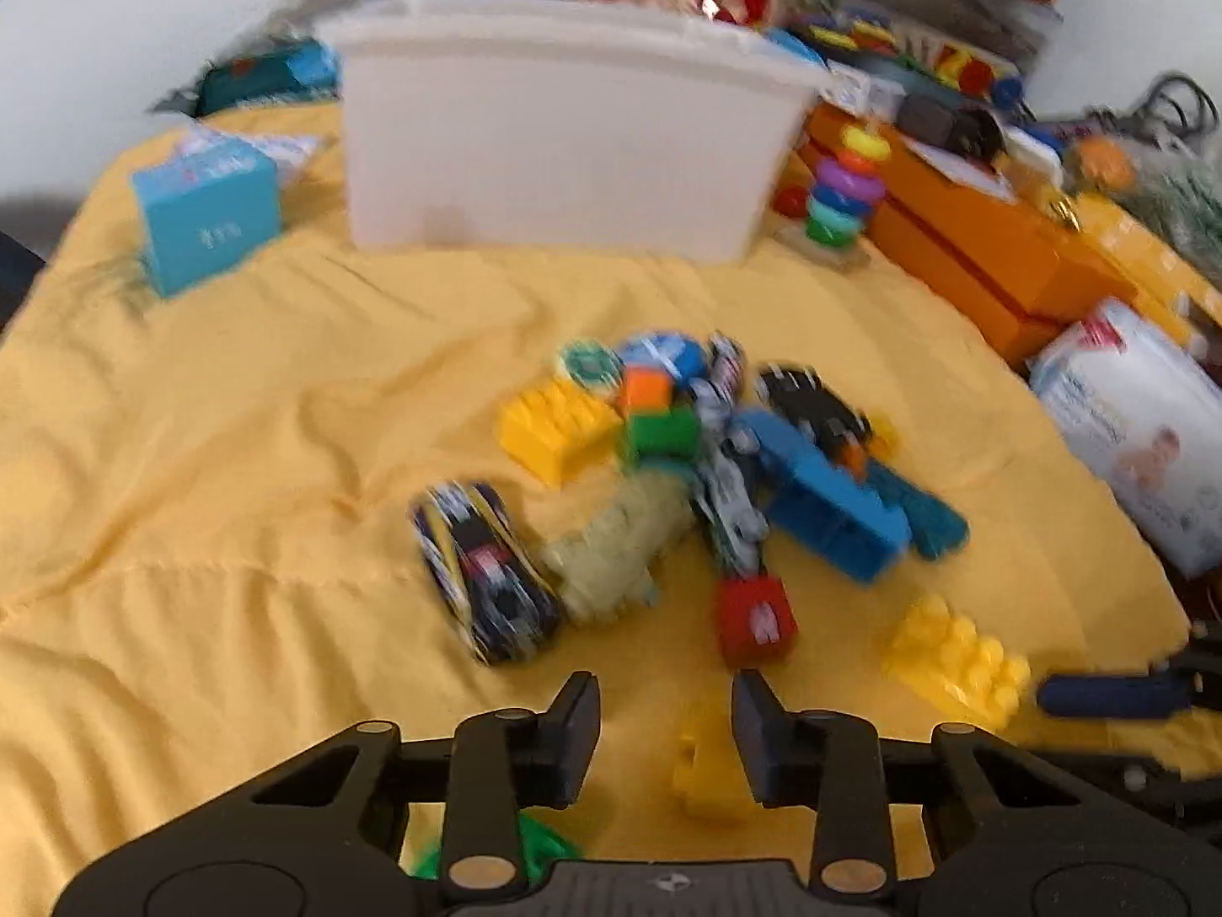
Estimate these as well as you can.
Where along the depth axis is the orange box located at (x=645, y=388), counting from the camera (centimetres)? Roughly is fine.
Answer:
23 cm
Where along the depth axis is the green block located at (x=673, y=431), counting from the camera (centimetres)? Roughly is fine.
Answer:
21 cm
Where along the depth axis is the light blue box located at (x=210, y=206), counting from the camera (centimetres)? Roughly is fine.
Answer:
24 cm
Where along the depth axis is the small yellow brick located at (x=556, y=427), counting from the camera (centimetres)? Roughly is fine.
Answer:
21 cm
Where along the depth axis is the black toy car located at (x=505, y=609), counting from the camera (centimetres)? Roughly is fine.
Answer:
17 cm
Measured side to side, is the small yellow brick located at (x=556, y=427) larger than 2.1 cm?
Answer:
yes
